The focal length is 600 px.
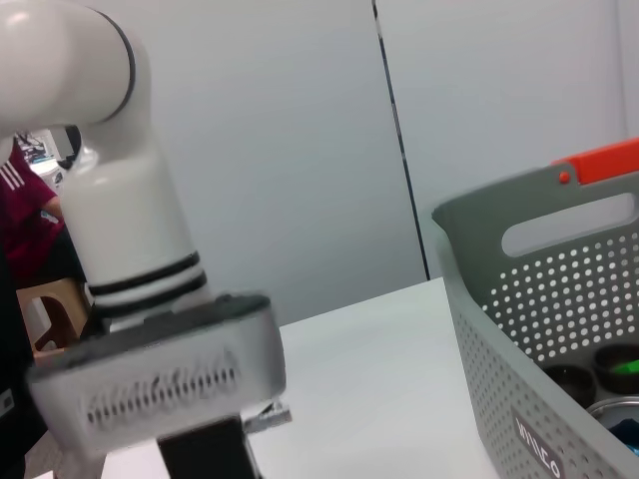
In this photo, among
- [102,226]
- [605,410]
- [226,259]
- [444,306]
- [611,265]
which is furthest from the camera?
[226,259]

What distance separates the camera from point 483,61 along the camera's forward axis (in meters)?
0.763

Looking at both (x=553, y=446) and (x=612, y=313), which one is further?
(x=612, y=313)

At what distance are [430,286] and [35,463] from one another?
65.00 inches

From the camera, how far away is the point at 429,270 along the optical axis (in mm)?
863

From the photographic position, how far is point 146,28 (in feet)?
2.368

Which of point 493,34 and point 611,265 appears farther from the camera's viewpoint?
point 493,34

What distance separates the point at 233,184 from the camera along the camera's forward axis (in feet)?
2.599

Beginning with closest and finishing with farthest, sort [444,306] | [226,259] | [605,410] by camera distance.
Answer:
[605,410] → [444,306] → [226,259]

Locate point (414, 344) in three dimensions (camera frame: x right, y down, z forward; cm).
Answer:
(9.4, 10.6, 63.5)

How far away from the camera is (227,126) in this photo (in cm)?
76.9

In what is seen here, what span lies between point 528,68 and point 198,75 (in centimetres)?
41.2

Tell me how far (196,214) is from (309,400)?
32.3 centimetres

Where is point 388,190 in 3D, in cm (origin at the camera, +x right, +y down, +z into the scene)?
(8.6, -7.2, 81.9)

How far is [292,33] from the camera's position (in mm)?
743

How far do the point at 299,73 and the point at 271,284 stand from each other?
0.942 ft

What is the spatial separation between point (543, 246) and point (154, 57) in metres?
0.505

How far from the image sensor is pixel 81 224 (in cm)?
29.5

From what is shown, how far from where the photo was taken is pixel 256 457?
0.526 metres

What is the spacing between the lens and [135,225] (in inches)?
11.68

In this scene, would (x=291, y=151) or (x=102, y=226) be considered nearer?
(x=102, y=226)

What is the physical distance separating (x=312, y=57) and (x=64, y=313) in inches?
79.13

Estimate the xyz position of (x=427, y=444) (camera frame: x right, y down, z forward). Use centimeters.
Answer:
(8.2, 16.2, 48.9)
